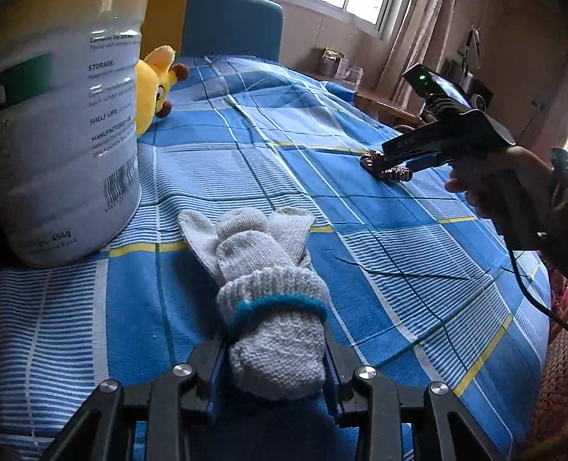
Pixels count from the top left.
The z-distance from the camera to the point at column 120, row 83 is 94 mm.
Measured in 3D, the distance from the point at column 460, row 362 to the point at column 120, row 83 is 269 mm.
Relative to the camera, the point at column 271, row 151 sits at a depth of 275 mm.
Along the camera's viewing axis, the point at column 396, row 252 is 198 mm out.
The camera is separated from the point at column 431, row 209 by 293 mm.
